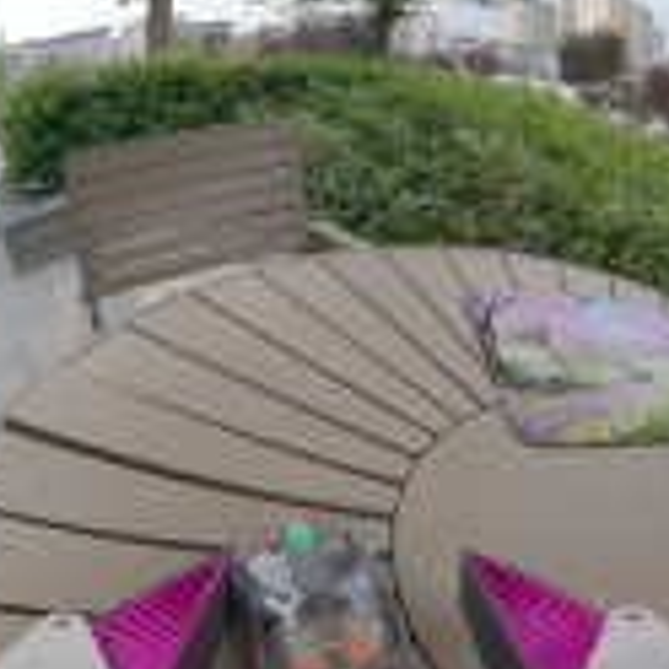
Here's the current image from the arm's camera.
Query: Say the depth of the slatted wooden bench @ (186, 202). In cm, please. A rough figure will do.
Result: 89 cm.
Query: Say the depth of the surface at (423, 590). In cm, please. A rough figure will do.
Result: 19 cm.
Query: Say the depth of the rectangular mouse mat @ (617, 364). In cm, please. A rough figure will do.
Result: 35 cm.
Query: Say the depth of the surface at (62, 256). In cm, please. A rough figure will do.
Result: 260 cm.
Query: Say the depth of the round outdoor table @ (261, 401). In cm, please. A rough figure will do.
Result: 31 cm.
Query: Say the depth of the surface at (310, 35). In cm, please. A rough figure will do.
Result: 491 cm.
